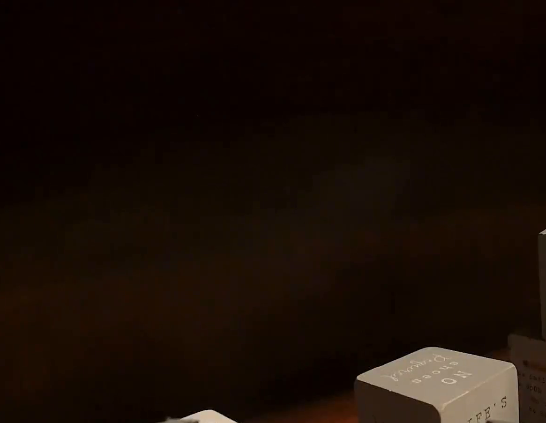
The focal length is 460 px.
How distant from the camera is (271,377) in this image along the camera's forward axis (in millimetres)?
474

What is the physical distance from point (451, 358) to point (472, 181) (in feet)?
0.997

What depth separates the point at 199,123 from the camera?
0.471m

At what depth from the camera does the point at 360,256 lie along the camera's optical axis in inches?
19.62

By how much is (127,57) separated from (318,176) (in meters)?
0.260

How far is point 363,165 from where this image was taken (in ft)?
1.646

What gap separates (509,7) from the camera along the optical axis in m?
0.251

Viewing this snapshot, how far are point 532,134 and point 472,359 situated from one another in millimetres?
385

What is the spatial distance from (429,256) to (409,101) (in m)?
0.174

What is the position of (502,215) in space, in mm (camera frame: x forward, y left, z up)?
(534, -281, 2)

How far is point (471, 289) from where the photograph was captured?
20.64 inches

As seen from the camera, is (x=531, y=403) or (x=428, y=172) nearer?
(x=531, y=403)

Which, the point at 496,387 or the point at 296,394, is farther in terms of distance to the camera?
the point at 296,394

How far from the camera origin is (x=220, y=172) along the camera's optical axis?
0.473 metres

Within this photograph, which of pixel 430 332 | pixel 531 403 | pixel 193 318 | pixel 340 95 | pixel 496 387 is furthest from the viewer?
pixel 430 332

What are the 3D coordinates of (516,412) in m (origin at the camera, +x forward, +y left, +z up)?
(0.249, -0.152, -0.122)

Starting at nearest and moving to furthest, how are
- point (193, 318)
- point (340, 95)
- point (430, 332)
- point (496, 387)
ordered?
point (496, 387)
point (340, 95)
point (193, 318)
point (430, 332)

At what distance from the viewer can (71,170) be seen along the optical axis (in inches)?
17.56

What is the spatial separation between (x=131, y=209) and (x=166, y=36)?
236 mm

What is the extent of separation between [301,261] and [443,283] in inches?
6.99

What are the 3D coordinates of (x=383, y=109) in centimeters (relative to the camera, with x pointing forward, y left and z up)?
(50.6, -11.9, 11.3)

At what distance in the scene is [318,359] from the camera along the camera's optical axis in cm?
48.4
